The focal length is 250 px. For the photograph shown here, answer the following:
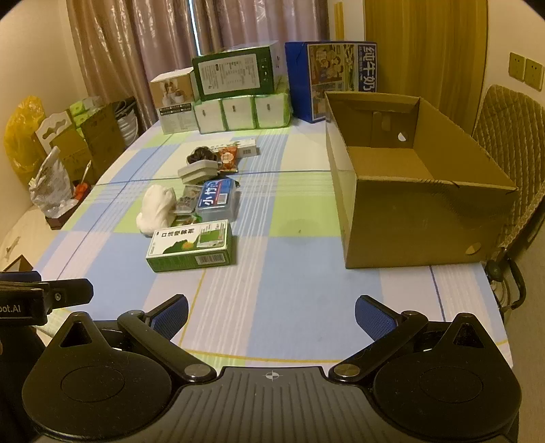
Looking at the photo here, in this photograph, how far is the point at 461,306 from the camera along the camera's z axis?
23.9 cm

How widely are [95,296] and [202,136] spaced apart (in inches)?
19.91

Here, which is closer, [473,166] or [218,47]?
[473,166]

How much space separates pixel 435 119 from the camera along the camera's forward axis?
370 mm

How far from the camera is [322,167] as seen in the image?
0.48 meters

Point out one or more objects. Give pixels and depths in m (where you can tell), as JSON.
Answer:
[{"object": "padded chair", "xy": [511, 143]}, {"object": "blue label", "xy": [217, 200], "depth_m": 0.382}, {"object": "open cardboard box", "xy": [419, 191], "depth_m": 0.212}, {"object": "checked tablecloth", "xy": [273, 256], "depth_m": 0.333}]

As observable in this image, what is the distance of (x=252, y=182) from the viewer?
0.47m

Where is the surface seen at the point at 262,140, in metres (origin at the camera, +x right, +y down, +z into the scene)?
(-0.022, -0.227, 0.582)

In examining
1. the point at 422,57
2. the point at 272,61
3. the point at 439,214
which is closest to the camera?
the point at 439,214

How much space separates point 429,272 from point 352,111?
35.0 cm

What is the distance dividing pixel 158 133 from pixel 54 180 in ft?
2.43

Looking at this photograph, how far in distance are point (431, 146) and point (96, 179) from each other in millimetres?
1440

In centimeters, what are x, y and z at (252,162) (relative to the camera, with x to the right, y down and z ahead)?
(-3.8, -15.2, 51.4)

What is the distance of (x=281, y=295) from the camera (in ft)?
0.95

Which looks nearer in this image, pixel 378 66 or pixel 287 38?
pixel 378 66

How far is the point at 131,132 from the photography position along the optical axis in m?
1.43

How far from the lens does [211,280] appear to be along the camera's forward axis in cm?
31.5

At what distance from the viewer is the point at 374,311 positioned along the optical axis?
4.09 inches
